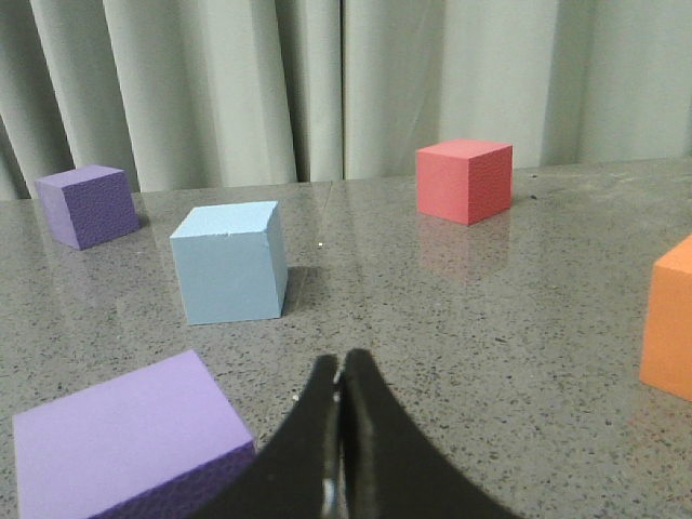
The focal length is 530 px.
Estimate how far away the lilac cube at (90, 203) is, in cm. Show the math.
Physical size ≈ 8.0 cm
Edge pixels: (46, 218), (129, 191)
Apparent size = √((129 - 46)² + (218 - 191)²) = 87 px
Depth = focal length · physical size / apparent size = 530 · 8.0 / 87 = 48.7 cm
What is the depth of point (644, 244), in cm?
39.7
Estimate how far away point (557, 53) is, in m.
0.579
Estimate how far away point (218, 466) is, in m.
0.152
